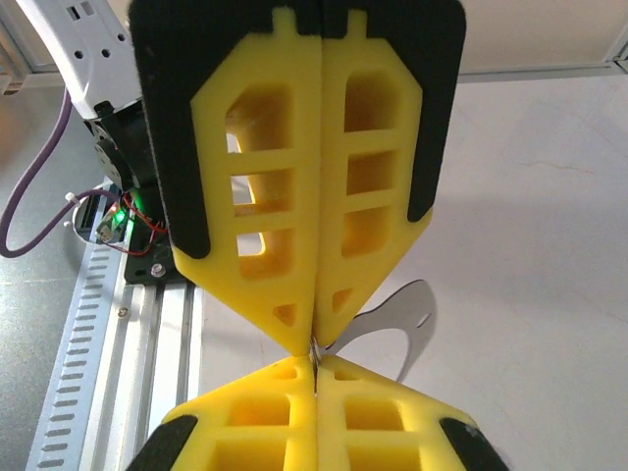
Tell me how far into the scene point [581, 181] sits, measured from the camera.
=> 47.8 centimeters
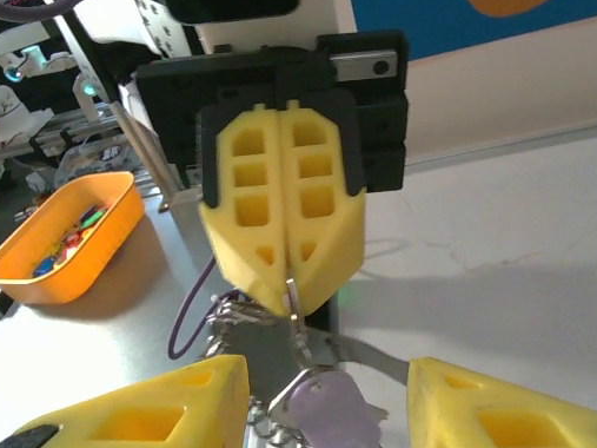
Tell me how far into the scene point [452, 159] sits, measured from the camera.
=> 68.6 centimeters
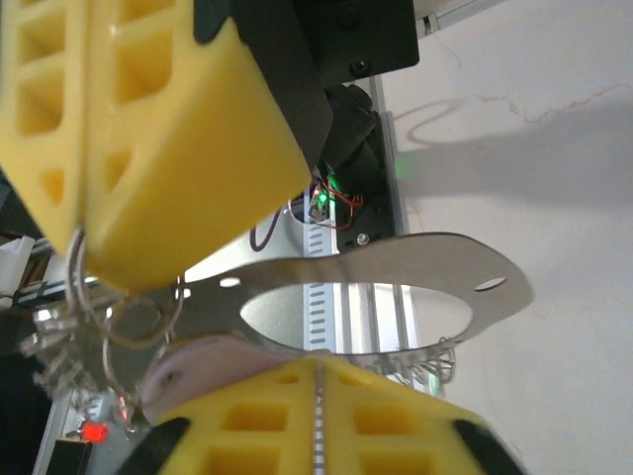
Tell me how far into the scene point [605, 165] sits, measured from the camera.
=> 36.0 centimeters
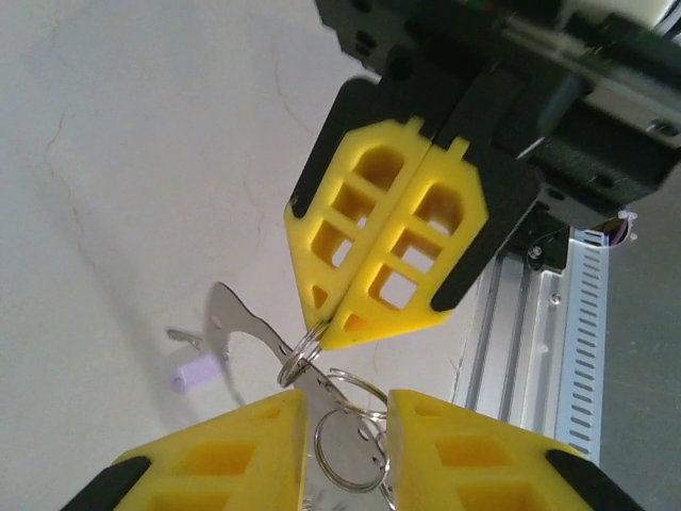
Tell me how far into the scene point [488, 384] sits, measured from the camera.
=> 36.8 centimeters
